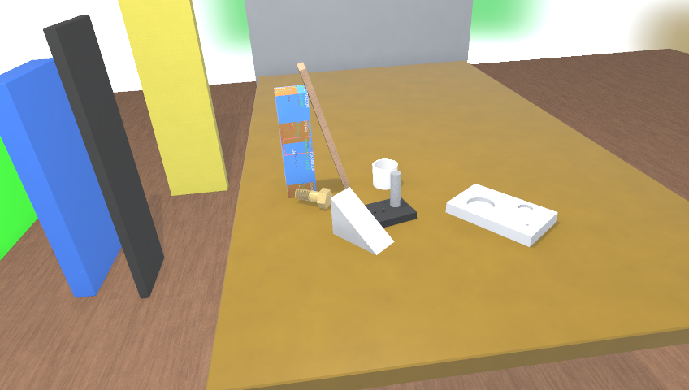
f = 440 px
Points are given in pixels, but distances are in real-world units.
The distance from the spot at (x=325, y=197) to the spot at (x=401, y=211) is 13.4 cm.
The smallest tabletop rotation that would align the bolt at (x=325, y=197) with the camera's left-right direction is 24 deg.
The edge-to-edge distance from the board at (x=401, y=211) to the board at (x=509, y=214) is 5.4 cm.
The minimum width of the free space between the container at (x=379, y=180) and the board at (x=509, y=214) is 12.1 cm.
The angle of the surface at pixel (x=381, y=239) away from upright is 53 deg.
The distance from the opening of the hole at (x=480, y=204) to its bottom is 0.7 cm.
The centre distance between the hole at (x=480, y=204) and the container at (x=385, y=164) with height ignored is 19.1 cm.
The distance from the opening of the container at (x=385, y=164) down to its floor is 3.9 cm.
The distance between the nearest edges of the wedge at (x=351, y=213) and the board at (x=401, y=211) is 0.4 cm.
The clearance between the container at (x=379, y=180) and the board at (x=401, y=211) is 5.2 cm.
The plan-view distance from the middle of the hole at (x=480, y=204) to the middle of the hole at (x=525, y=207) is 7.0 cm.
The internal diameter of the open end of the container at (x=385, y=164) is 4.1 cm.
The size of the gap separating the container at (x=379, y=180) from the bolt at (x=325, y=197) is 9.3 cm.
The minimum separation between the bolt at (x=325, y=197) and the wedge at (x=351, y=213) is 5.8 cm.
